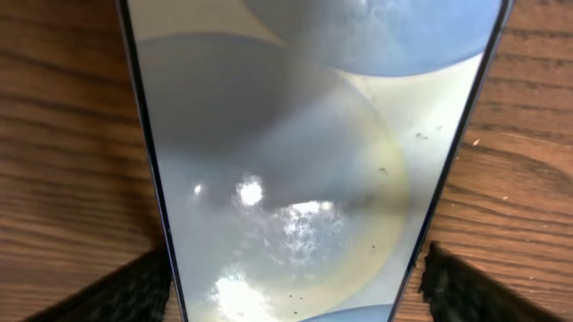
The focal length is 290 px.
What distance separates the phone from the camera, in cm?
Somewhere near 6.4 centimetres.
quick one: wrist camera frame, up or down for the fingers to point at the phone
Move up in the image.
Sideways adjustment for the phone, in cm?
It comes to 0.5 centimetres to the right.
